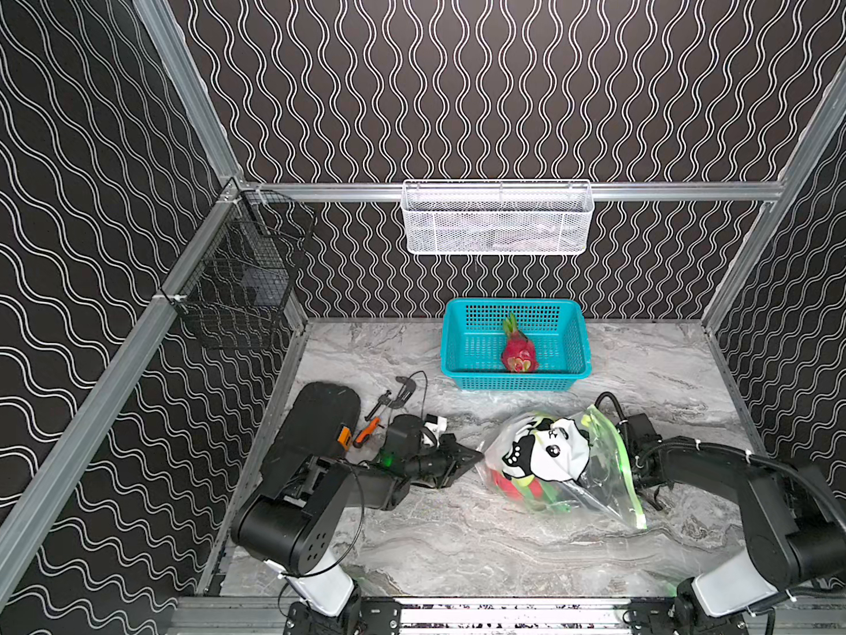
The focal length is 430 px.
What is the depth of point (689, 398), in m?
1.073
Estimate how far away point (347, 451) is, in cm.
96.9
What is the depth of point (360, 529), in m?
0.870
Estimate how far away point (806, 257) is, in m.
0.896
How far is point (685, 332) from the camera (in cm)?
121.4
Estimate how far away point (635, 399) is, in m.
1.074
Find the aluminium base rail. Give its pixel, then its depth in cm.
(386, 625), 75.7 cm
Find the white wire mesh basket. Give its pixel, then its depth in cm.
(496, 219), 105.3 cm
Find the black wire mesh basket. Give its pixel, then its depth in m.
(238, 279), 0.967 m
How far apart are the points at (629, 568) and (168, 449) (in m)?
0.866
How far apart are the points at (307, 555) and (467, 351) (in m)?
0.756
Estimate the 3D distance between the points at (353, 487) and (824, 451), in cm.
88.0
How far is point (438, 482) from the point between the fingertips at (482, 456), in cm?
10.8
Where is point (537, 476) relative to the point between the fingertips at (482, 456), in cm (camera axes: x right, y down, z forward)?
10.1, 1.3, -11.9
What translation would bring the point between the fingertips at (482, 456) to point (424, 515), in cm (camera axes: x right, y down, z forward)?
-11.9, 11.8, -2.1
